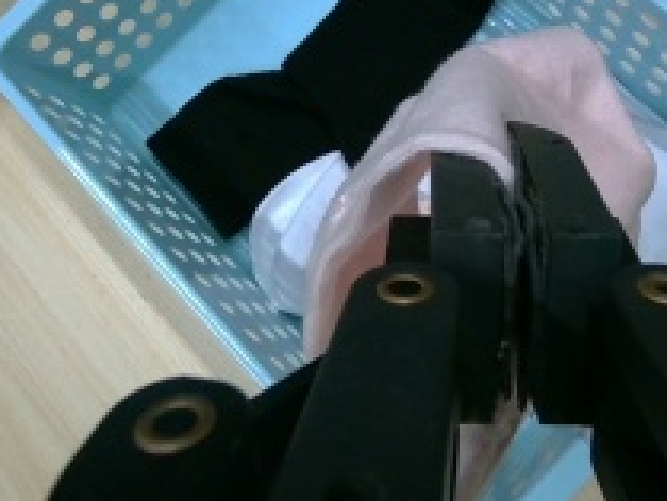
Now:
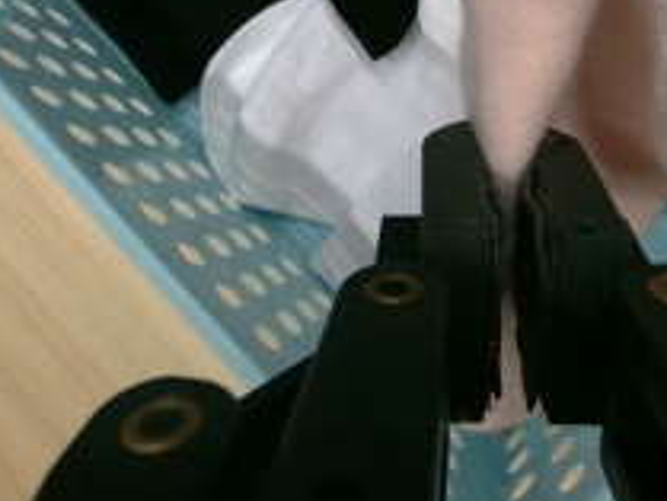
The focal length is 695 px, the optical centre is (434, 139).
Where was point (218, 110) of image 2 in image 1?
[263, 242]
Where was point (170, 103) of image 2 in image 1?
[226, 238]
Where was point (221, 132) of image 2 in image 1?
[265, 258]
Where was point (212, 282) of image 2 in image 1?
[265, 353]
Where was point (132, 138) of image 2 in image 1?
[207, 260]
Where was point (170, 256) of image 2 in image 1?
[239, 333]
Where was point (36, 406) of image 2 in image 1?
hidden
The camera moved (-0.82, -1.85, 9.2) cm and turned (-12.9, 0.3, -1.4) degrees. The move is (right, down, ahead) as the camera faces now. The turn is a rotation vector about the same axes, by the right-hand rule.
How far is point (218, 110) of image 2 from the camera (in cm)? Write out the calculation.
In image 1: (263, 242)
Lens distortion: small
Corrected for the turn = (263, 242) rotated by (12.9, -0.3, 1.4) degrees = (260, 80)
Disparity in x = 260 - 218 = 42 px
Pixels from centre = 260 - 434 = -174 px
Depth = (focal length × move right - pixels from centre × move ahead) / disparity = (695 × (-0.82) - (-174) × 9.2) / 42 = (-569.9 - (-1600.8)) / 42 = 1030.9 / 42 = 24.5 cm
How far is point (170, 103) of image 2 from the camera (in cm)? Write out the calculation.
In image 1: (226, 238)
Lens distortion: small
Corrected for the turn = (226, 238) rotated by (12.9, -0.3, 1.4) degrees = (223, 76)
Disparity in x = 223 - 170 = 53 px
Pixels from centre = 223 - 434 = -211 px
Depth = (focal length × move right - pixels from centre × move ahead) / disparity = (695 × (-0.82) - (-211) × 9.2) / 53 = (-569.9 - (-1941.2)) / 53 = 1371.3 / 53 = 25.9 cm
